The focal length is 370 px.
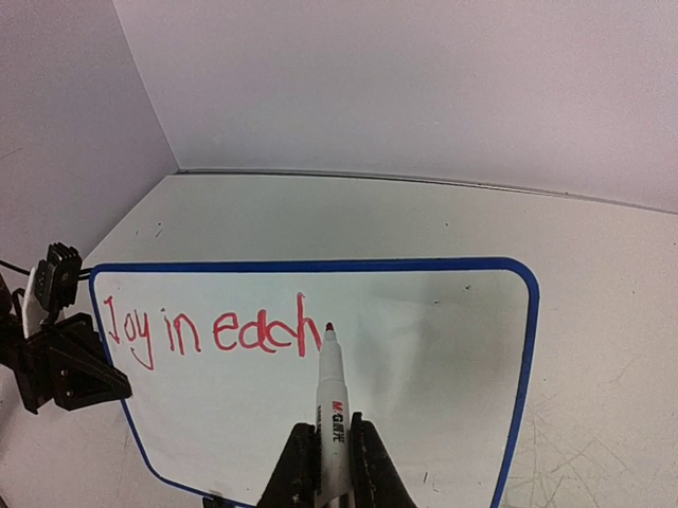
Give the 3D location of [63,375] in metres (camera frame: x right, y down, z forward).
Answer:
(-0.224, 0.099, 0.237)

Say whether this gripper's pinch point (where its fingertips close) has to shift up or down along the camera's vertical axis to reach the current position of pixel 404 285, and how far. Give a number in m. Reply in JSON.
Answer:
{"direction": "up", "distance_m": 0.037}

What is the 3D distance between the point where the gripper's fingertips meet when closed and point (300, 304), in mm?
107

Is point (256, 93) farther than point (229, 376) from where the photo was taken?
Yes

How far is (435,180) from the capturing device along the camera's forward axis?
608 millimetres

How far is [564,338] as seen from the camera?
325 mm

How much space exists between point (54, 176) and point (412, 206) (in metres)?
0.655

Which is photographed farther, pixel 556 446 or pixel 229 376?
pixel 556 446

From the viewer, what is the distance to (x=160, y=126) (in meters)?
0.777

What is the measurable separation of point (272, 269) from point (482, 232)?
35.7 centimetres

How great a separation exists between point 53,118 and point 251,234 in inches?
18.25

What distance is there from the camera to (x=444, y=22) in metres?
0.417

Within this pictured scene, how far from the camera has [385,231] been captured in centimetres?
50.3

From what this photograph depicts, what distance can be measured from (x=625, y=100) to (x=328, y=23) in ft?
1.492

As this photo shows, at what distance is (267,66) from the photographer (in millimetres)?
571

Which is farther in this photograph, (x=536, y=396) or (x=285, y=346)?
(x=536, y=396)

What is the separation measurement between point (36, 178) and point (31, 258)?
15.0 cm

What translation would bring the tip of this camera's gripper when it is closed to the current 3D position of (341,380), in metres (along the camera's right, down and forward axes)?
(0.001, -0.014, 0.012)

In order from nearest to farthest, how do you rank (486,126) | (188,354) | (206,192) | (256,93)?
1. (188,354)
2. (486,126)
3. (256,93)
4. (206,192)

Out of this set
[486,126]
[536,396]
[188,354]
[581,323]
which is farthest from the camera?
[486,126]

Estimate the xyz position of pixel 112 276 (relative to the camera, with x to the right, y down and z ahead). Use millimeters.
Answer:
(-155, 15, 228)

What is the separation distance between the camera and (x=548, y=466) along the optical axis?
0.790 ft

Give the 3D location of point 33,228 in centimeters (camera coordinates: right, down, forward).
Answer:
(-55.5, -5.3, 52.3)

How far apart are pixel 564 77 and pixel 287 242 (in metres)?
0.468

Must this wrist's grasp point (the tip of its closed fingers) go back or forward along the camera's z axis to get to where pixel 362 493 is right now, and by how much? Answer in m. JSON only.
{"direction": "back", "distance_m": 0.026}

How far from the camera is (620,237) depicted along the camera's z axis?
400 mm

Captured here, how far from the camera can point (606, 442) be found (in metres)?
0.236
